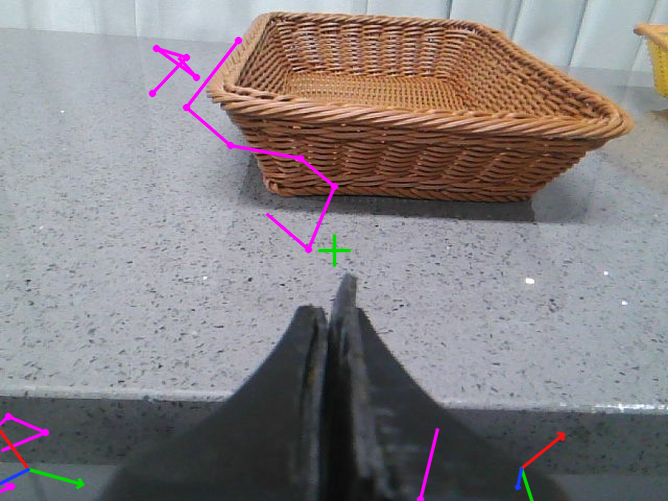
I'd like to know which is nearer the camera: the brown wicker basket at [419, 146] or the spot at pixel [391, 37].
the brown wicker basket at [419, 146]
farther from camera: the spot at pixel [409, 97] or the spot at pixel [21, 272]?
the spot at pixel [409, 97]
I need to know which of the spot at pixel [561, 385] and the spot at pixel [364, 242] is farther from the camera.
the spot at pixel [364, 242]
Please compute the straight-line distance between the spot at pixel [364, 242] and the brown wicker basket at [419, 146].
approximately 2.4 inches
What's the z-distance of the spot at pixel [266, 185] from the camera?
approximately 12.6 inches
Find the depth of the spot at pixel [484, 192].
approximately 12.6 inches
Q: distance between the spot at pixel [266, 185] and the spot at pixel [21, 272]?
approximately 5.5 inches
